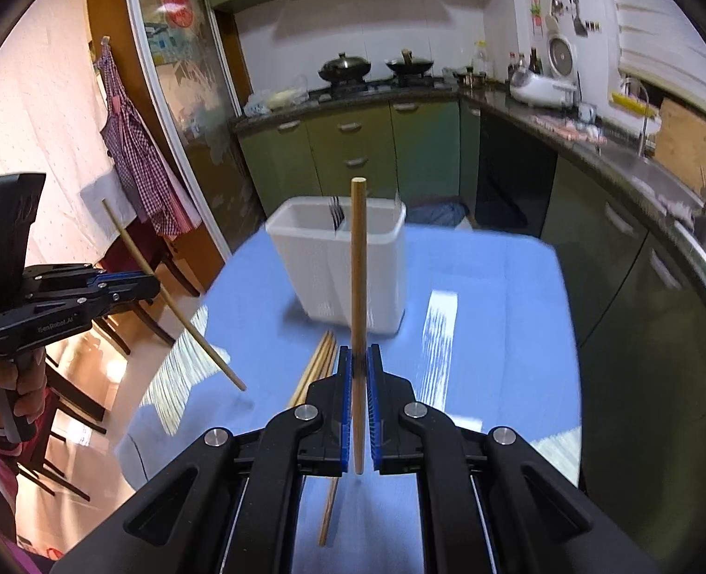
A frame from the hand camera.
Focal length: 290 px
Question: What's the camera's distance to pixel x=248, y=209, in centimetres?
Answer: 160.6 centimetres

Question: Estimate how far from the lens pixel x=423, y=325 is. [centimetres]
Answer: 36.7 centimetres

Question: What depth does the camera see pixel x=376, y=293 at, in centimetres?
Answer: 30.8 centimetres

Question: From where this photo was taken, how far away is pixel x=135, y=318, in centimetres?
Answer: 163.3 centimetres

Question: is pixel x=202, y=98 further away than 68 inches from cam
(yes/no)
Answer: no

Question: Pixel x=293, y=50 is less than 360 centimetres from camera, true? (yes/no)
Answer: yes

